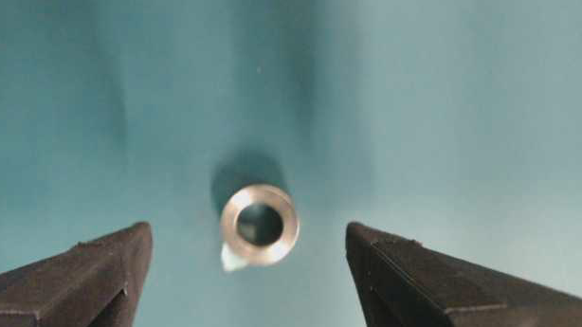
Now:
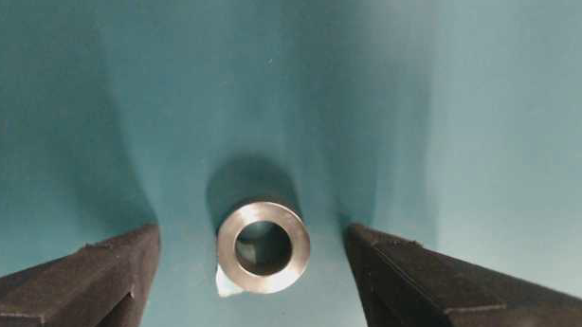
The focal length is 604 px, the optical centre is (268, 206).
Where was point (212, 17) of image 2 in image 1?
[208, 35]
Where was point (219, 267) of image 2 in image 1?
[223, 244]
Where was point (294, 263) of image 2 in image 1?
[285, 237]
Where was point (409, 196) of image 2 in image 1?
[380, 177]
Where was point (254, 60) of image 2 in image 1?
[244, 69]
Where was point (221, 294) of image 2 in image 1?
[226, 267]
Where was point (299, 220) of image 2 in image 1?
[288, 201]
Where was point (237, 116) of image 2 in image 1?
[232, 116]
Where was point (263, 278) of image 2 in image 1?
[260, 252]
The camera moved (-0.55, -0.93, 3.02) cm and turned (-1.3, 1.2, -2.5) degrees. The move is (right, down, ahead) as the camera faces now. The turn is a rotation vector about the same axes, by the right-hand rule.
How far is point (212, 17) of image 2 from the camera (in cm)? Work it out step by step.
Match in image 1: (208, 35)
Lens distortion: small
Corrected for the turn = (208, 35) rotated by (1.3, -1.2, 2.5) degrees = (203, 17)
Parallax in x = 203 - 212 = -9 px, too small to triangulate
Depth: about 14.8 cm
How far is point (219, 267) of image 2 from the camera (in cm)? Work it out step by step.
Match in image 1: (223, 244)
Lens distortion: small
Corrected for the turn = (223, 244) rotated by (1.3, -1.2, 2.5) degrees = (209, 228)
Parallax in y = 228 - 267 = -39 px
Pixels from centre = 228 - 206 = 22 px
Depth = (focal length * move down - pixels from centre * move ahead) / parallax = (604 * (-0.93) - 22 * 3.02) / (-39) = (-561.72 - 66.44) / (-39) = -628.16 / (-39) = 16.1 cm
